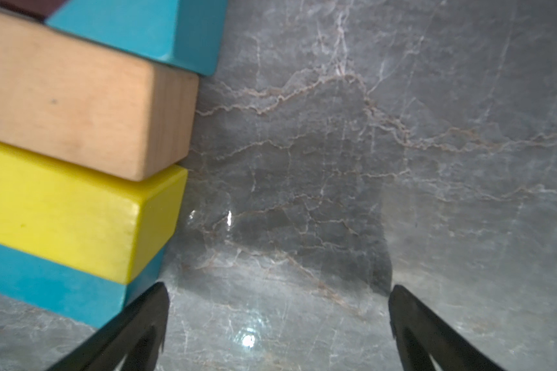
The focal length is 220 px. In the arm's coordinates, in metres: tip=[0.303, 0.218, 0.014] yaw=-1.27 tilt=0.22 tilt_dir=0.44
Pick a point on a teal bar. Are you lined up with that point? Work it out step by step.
Teal bar: pixel (45, 287)
Spot straight below the gripper: (277, 286)
Error right in the picture ≈ -0.076 m
Error up in the picture ≈ 0.021 m
Picture right, in the arm's axes = (cos(yaw), sin(yaw)) = (cos(-1.27), sin(-1.27)) = (0.296, -0.955)
Picture up, in the arm's axes = (-sin(yaw), cos(yaw)) = (0.955, 0.296)
Move = error right × picture right + error up × picture up = -0.076 × (0.296, -0.955) + 0.021 × (0.955, 0.296) = (-0.002, 0.079) m
New position = tip + move = (0.303, 0.218) + (-0.002, 0.079) = (0.301, 0.297) m
Distance to move = √((-0.002)² + 0.079²) = 0.079 m
Lined up (within 0.02 m)? 0.079 ≥ 0.02, so no
